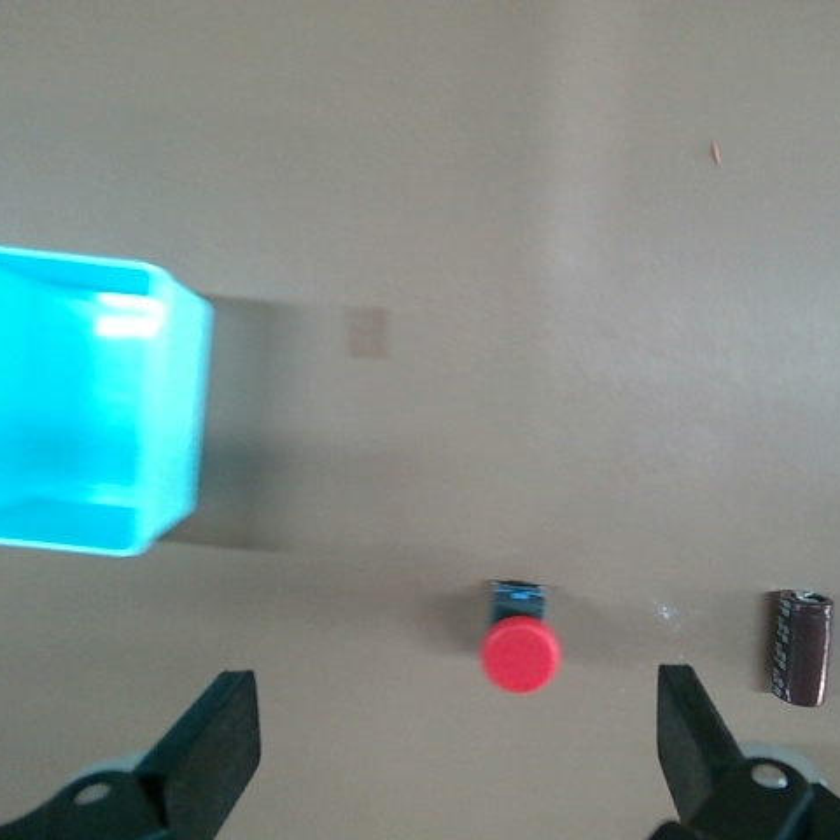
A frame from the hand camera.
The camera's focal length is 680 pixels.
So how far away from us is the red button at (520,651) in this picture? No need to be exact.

33 cm

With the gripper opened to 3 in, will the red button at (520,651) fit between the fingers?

Yes

